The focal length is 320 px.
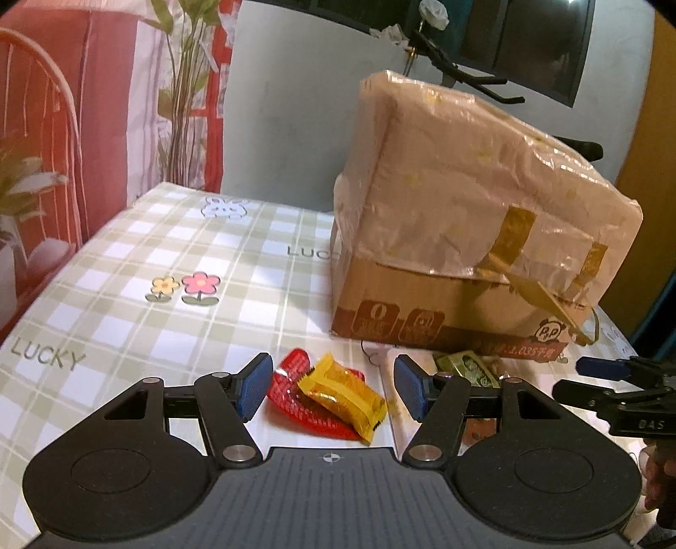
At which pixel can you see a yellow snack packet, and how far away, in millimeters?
(342, 395), 223 millimeters

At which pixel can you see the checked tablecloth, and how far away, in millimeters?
(168, 270), 317 millimeters

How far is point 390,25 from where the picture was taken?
1272 millimetres

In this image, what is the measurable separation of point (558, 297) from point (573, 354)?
0.555 ft

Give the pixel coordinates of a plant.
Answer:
[185,85]

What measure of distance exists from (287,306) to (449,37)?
1.875 meters

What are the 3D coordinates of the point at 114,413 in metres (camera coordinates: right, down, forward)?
(-0.061, 0.036, 0.068)

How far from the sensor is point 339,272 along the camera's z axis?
0.972 feet

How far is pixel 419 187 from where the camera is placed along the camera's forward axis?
20.2 cm

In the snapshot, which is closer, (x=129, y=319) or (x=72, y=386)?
(x=72, y=386)

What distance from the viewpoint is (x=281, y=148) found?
122.5 cm

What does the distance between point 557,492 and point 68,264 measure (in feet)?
1.447

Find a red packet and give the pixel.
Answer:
[295,392]

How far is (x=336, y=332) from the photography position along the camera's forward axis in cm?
28.8

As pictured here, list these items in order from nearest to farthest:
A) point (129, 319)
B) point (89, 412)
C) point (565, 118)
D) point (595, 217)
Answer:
point (89, 412), point (595, 217), point (129, 319), point (565, 118)

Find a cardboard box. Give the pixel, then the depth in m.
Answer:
[464,236], 0.221 m

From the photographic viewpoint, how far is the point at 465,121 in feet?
0.564

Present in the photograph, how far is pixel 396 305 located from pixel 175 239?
0.286m

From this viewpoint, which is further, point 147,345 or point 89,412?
point 147,345

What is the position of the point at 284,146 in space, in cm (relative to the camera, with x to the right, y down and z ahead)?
(-20.5, -58.2, 122.7)

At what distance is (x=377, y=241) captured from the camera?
229 mm

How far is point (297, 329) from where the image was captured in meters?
0.293
